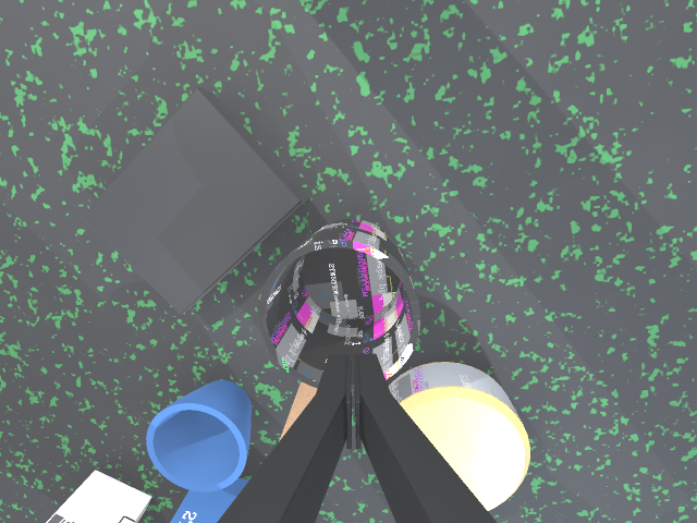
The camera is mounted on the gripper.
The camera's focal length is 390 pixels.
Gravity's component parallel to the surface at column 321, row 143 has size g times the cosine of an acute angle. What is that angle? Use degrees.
around 90 degrees

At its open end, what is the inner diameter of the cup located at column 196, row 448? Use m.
around 0.05 m

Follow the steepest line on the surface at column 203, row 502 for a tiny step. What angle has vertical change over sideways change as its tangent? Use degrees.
around 90 degrees

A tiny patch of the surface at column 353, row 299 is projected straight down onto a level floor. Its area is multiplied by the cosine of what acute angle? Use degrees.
around 0 degrees

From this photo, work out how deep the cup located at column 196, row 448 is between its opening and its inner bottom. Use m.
around 0.03 m

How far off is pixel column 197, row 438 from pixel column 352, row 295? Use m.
around 0.13 m

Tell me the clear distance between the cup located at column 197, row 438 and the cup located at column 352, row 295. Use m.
around 0.06 m

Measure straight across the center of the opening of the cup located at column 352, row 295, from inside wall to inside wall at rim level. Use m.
around 0.06 m

